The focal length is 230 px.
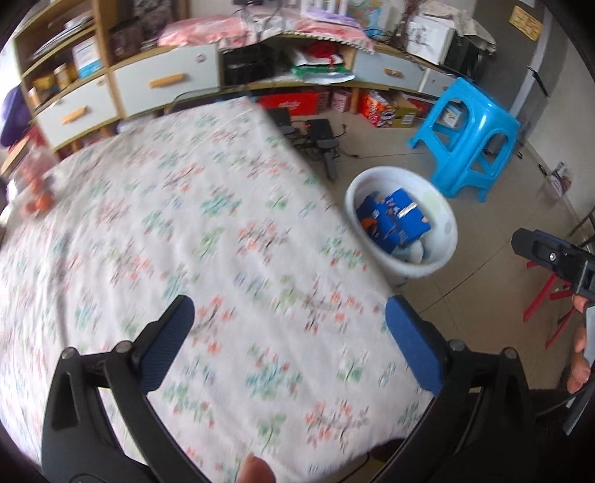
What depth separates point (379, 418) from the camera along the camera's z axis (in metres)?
0.144

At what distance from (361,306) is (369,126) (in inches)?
41.09

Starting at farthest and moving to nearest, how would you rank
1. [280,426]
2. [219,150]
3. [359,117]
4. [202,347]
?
[359,117] → [219,150] → [202,347] → [280,426]

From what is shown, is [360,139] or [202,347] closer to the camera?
[202,347]

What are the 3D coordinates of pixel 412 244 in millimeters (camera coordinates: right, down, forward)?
(209, 18, 348)

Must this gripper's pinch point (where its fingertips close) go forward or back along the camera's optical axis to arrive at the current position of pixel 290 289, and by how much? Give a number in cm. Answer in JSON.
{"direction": "forward", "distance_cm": 8.5}

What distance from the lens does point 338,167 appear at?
80.2cm

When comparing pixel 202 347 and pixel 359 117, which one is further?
pixel 359 117

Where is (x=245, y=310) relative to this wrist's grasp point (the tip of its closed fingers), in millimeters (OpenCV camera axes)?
(-40, 37, 71)

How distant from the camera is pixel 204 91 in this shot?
663 mm

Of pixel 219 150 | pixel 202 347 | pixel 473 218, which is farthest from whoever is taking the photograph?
pixel 473 218

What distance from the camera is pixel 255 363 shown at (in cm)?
17.5

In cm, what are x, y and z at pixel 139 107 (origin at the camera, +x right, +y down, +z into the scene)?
(-53.5, -45.0, 59.5)

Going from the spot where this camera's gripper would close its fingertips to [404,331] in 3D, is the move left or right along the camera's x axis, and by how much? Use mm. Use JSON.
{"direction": "right", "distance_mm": 52}

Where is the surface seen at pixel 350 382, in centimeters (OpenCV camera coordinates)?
(5.5, 13.3, 16.8)

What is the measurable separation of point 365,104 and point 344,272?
1087 mm

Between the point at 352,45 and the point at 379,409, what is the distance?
1.046m

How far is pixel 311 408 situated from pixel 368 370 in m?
0.062

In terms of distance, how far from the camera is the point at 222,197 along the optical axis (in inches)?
10.67

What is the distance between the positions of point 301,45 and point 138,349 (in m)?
1.122

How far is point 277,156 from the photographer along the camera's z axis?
31.7 cm

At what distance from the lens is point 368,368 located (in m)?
0.175

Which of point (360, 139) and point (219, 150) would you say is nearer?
point (219, 150)

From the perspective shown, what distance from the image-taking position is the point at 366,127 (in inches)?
39.03

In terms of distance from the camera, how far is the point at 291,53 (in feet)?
2.470

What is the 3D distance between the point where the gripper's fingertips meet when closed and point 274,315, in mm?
83

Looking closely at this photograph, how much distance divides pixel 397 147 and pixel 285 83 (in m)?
0.582
